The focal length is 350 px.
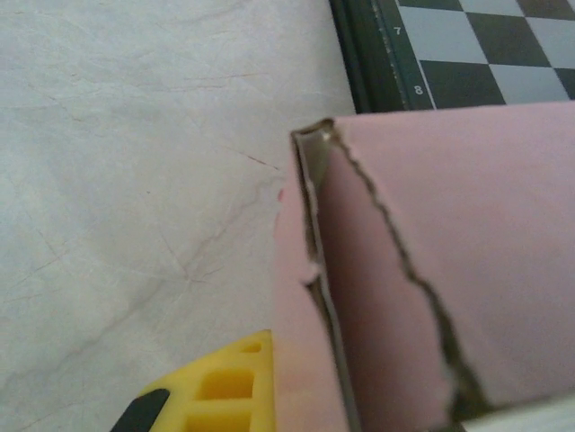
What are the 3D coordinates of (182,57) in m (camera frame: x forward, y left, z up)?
(0.202, 0.057, 0.092)

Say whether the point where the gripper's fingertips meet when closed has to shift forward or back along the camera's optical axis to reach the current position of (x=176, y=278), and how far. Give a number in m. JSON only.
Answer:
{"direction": "forward", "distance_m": 0.058}

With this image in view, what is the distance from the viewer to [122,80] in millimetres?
189

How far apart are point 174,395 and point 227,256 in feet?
0.322

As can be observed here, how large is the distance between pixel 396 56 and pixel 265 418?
17.0 centimetres

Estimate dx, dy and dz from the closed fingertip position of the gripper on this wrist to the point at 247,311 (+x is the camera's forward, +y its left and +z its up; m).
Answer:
(0.057, 0.016, -0.005)

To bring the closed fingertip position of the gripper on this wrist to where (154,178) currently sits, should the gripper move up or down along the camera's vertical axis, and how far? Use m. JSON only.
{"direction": "up", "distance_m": 0.054}

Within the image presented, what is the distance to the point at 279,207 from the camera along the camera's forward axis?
0.172m

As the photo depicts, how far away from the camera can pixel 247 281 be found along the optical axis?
15.5 centimetres

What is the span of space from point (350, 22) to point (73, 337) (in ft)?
0.722

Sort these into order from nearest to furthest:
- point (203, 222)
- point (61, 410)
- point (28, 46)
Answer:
point (61, 410)
point (203, 222)
point (28, 46)

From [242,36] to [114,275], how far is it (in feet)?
0.523

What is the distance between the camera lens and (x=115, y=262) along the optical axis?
14.9 cm

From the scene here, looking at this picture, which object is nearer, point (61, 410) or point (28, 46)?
point (61, 410)

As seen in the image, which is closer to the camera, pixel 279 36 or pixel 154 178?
pixel 154 178

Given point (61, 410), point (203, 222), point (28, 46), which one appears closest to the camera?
point (61, 410)

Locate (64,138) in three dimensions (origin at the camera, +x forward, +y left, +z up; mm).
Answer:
(169, 106, 38)

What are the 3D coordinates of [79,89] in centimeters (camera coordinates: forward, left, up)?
(18.2, 10.6, 6.6)

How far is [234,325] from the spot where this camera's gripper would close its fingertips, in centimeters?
5.8

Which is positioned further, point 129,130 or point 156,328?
point 129,130

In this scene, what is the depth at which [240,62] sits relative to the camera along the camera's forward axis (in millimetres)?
207

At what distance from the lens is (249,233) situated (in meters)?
0.164

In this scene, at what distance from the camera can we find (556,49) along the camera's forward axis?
195 mm

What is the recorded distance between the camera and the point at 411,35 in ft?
0.589

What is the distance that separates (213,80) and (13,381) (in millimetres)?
165

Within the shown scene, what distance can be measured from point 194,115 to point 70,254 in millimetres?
90

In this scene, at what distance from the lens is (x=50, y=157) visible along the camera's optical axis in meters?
0.164
